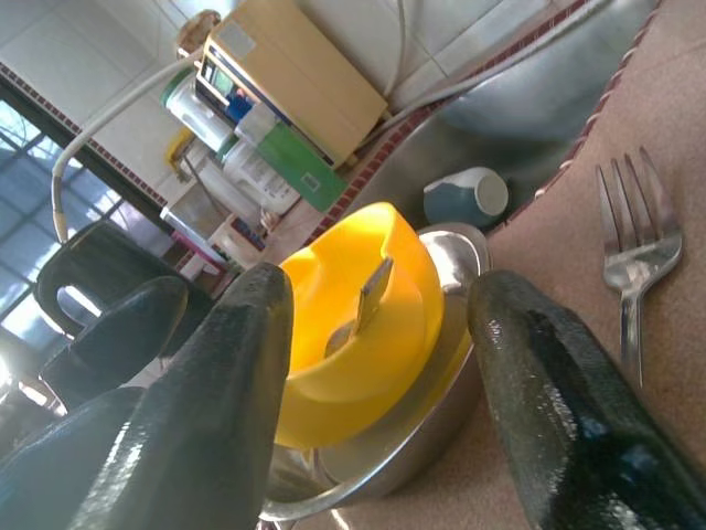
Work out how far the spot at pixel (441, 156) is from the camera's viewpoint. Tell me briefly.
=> Relative to the camera, the spot at pixel (441, 156) sits at a depth of 25.1 inches.
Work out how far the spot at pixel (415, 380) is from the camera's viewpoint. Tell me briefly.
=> Relative to the camera, the spot at pixel (415, 380) sits at a depth of 5.9 inches.
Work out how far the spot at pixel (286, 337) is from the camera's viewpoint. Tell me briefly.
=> Relative to the camera, the spot at pixel (286, 337) sits at a depth of 3.6 inches.
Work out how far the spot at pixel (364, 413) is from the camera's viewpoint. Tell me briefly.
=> Relative to the camera, the spot at pixel (364, 413) sits at a depth of 5.6 inches.
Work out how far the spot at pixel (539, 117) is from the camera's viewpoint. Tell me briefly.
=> Relative to the camera, the spot at pixel (539, 117) sits at a depth of 20.0 inches.
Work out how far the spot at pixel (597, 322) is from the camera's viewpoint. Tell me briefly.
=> Relative to the camera, the spot at pixel (597, 322) sits at a depth of 5.4 inches.
